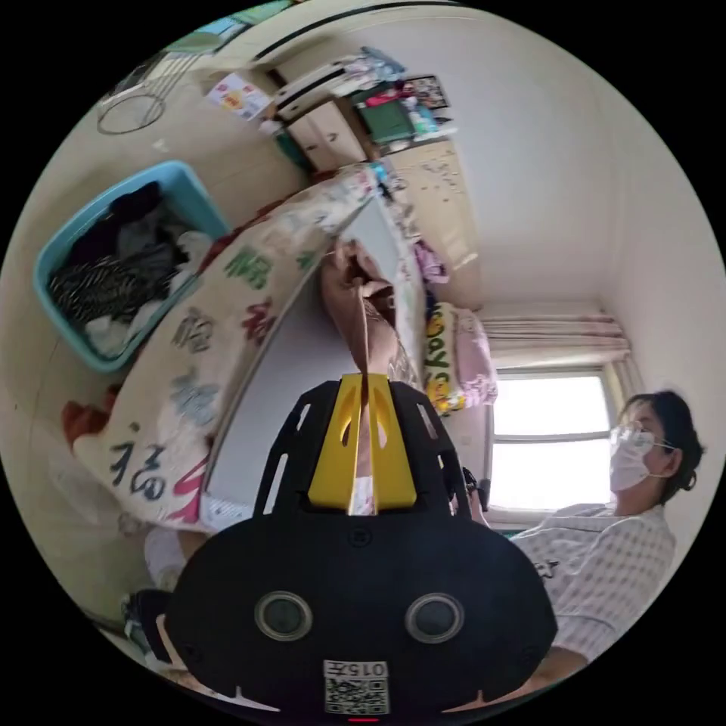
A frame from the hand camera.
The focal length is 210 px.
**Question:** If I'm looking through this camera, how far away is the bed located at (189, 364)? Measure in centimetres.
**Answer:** 29 cm

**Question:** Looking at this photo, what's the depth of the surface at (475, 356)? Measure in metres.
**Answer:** 1.64 m

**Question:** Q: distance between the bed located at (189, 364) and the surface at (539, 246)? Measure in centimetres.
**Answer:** 298 cm

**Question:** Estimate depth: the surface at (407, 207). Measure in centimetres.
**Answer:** 151 cm

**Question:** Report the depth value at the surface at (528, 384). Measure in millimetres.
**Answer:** 2139 mm

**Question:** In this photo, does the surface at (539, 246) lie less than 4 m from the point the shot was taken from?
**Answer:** Yes

